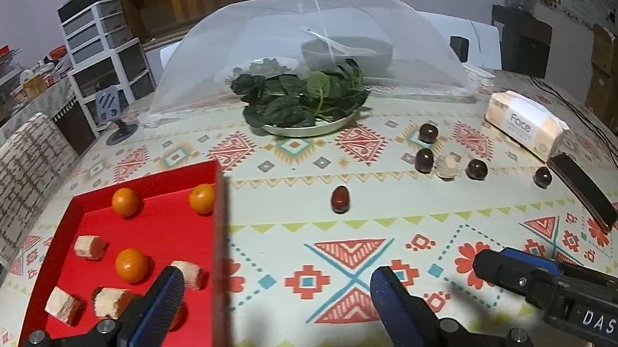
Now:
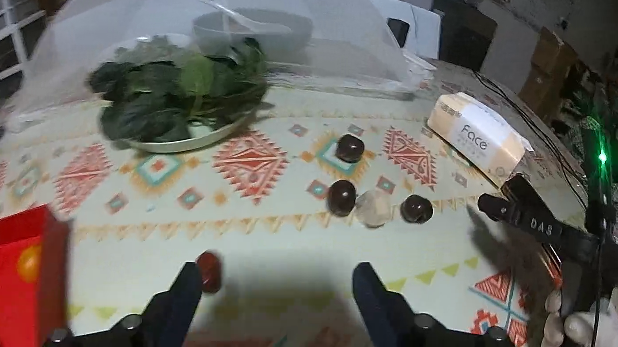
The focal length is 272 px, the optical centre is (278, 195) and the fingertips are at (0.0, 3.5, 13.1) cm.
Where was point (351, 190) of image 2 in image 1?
[430, 154]
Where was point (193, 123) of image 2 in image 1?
[316, 119]
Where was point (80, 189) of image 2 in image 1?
[231, 159]
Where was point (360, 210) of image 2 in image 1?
[437, 169]
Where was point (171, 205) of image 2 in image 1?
[308, 166]
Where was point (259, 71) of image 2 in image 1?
[359, 83]
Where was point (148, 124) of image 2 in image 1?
[287, 115]
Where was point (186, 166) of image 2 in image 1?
[315, 145]
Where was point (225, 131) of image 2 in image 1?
[342, 122]
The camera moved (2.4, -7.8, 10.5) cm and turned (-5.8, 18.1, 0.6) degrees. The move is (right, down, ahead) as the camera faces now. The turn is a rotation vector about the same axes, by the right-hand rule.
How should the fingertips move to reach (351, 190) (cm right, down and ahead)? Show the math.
In image 1: (430, 154)
Lens distortion: too large to triangulate
Estimated depth ≈ 21.6 cm
Right of the camera ≈ 6.0 cm
Down from the camera ≈ -0.4 cm
Offset = (right, down, depth) - fingertips = (6.0, -0.4, 21.6) - (0.0, 3.5, 13.1) = (6.0, -3.9, 8.5) cm
Between the fingers? no
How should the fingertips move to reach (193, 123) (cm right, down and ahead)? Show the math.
In image 1: (316, 119)
Lens distortion: too large to triangulate
Estimated depth ≈ 26.1 cm
Right of the camera ≈ -8.7 cm
Down from the camera ≈ -7.3 cm
Offset = (right, down, depth) - fingertips = (-8.7, -7.3, 26.1) - (0.0, 3.5, 13.1) = (-8.7, -10.8, 13.0) cm
Between the fingers? no
